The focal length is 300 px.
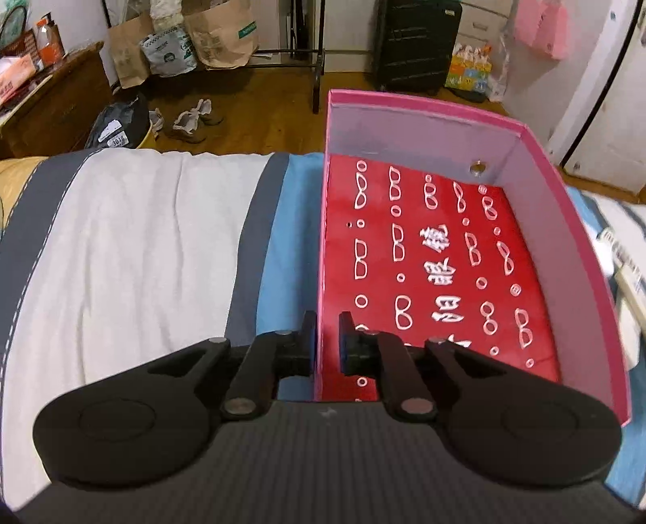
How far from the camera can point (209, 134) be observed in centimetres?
103.2

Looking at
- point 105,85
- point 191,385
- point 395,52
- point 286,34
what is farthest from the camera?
point 286,34

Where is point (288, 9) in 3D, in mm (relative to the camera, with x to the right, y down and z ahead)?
(-197, -1228, 1177)

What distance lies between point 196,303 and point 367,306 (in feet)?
0.47

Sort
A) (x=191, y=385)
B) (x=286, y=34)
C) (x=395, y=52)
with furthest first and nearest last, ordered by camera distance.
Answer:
1. (x=286, y=34)
2. (x=395, y=52)
3. (x=191, y=385)

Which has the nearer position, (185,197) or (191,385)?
(191,385)

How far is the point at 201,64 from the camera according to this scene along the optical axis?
3.348ft

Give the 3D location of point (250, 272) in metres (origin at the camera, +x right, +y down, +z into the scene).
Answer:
(-0.067, 0.020, 0.259)

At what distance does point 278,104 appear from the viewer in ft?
3.79

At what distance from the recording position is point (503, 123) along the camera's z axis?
240 millimetres

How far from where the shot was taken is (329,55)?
1273 millimetres

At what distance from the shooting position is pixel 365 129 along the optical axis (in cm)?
26.2

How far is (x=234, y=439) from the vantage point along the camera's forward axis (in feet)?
0.16

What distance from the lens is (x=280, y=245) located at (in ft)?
0.90

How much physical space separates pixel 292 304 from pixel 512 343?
18.4 centimetres

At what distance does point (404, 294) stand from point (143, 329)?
0.22 m

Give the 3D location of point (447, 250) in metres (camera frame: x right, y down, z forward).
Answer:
(0.103, 0.001, 0.246)

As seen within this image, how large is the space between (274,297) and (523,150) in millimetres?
275

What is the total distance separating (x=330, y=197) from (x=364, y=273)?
0.253 feet

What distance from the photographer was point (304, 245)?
10.89 inches

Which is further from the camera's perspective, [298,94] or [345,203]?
[298,94]

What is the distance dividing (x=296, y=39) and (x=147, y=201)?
58.71 inches

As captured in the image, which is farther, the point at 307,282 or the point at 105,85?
the point at 105,85
